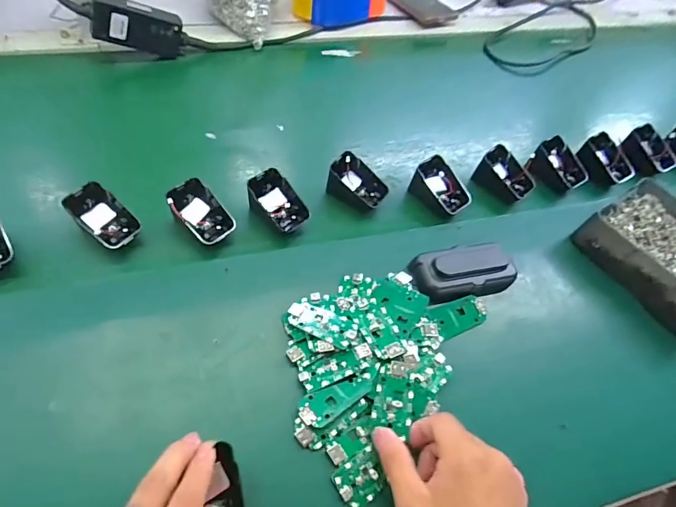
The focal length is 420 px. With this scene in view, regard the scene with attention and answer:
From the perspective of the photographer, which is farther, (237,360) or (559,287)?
(559,287)

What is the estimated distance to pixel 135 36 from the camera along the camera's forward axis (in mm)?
568

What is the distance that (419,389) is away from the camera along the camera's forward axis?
1.179 ft

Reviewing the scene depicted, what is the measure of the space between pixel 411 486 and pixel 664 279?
14.08 inches

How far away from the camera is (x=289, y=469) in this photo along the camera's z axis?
1.052 feet

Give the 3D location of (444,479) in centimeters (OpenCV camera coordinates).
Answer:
(7.1, 15.3, 28.4)

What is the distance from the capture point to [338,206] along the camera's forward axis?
0.501 meters

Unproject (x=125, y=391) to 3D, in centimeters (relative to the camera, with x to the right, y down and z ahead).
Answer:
(-17.8, 11.6, 32.6)

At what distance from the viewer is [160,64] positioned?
634mm

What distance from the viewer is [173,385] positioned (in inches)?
13.19

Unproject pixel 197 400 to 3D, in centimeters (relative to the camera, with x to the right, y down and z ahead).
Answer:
(-11.8, 12.4, 33.3)

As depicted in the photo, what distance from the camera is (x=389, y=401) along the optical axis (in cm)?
35.1

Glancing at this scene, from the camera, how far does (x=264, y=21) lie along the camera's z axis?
679 millimetres

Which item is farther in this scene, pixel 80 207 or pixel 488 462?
pixel 80 207

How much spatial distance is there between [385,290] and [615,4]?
913 millimetres

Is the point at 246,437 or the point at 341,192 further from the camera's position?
the point at 341,192

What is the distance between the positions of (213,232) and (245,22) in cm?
40.3

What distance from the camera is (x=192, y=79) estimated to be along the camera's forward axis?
26.42 inches

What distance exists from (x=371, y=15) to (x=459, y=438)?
0.695 m

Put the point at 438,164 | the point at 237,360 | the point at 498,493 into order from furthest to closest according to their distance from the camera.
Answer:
the point at 438,164 > the point at 237,360 > the point at 498,493

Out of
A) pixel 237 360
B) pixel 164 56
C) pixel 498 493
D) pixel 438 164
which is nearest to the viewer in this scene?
pixel 498 493

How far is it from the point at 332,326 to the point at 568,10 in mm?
917

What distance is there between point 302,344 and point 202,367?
89 mm
